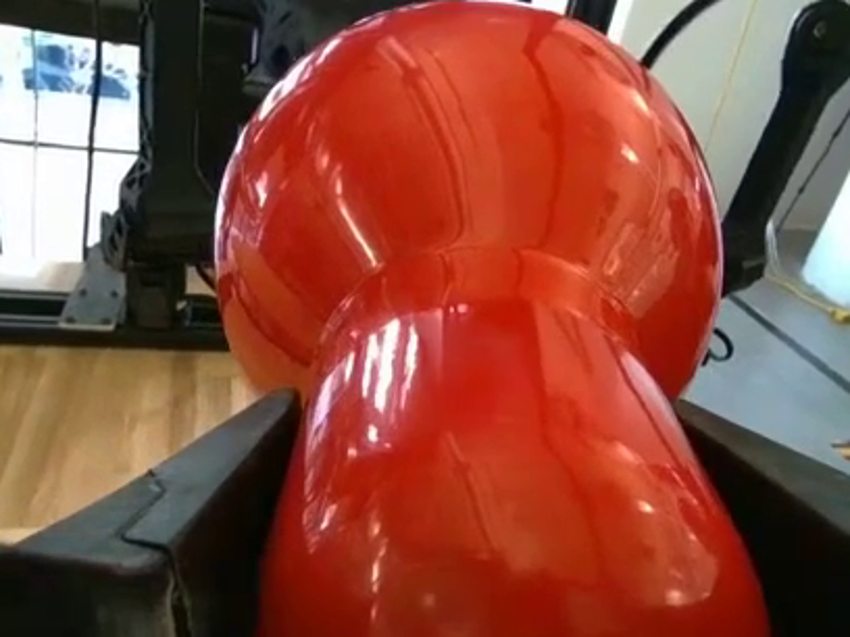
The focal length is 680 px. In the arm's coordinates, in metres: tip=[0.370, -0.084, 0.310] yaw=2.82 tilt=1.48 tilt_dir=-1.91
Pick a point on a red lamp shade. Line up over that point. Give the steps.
Red lamp shade: at (467, 232)
Spot straight below the gripper: (464, 427)
Error right in the picture ≈ -0.006 m
Error up in the picture ≈ 0.004 m
Picture right, in the arm's axes = (cos(yaw), sin(yaw)) = (cos(2.82), sin(2.82)) = (-0.949, 0.316)
Picture up, in the arm's axes = (-sin(yaw), cos(yaw)) = (-0.316, -0.949)
Move = error right × picture right + error up × picture up = -0.006 × (-0.949, 0.316) + 0.004 × (-0.316, -0.949) = (0.004, -0.006) m
New position = tip + move = (0.370, -0.084) + (0.004, -0.006) = (0.374, -0.090) m
Distance to move = √(0.004² + (-0.006)²) = 0.007 m
Lined up before the move (within 0.02 m)? 0.007 < 0.02, so yes
